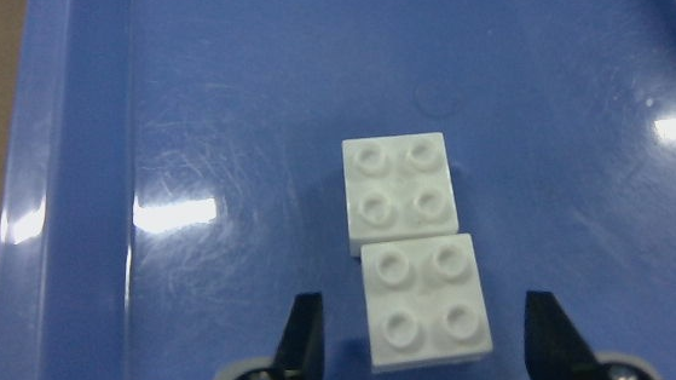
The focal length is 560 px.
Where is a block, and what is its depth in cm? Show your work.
Location: (426, 314)
Edges: (419, 239), (433, 363)
Size in pixels = √((433 − 419)² + (363 − 239)²) = 125 px
Physical size ≈ 3.3 cm
Distance = focal length × physical size ÷ size in pixels = 560 × 3.3 ÷ 125 = 14.8 cm
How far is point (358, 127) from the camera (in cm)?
20.1
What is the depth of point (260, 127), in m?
0.200
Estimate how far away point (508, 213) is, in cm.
18.6
